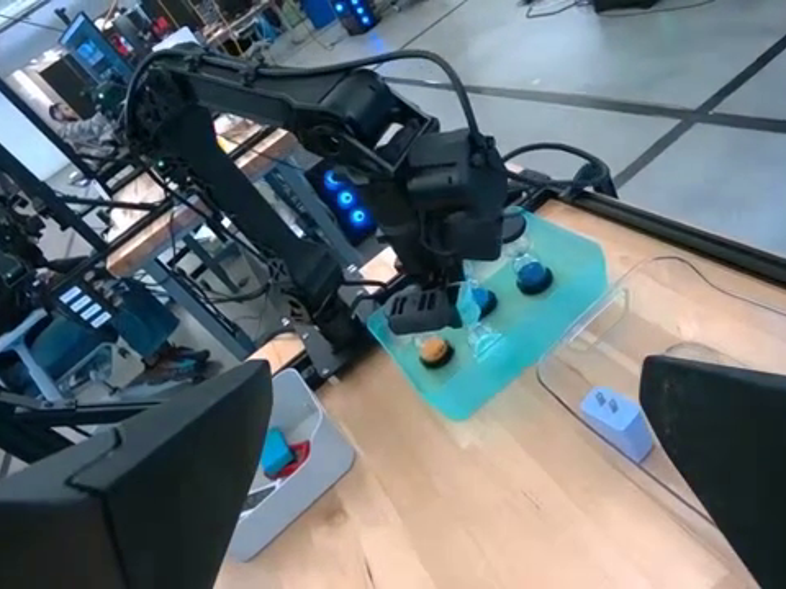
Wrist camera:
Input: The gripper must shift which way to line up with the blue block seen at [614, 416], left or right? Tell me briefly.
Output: Right, that's it.
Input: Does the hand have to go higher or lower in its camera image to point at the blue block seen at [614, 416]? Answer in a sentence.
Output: The gripper should go down.
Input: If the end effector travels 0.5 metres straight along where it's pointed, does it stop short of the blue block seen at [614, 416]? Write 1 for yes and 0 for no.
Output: 0
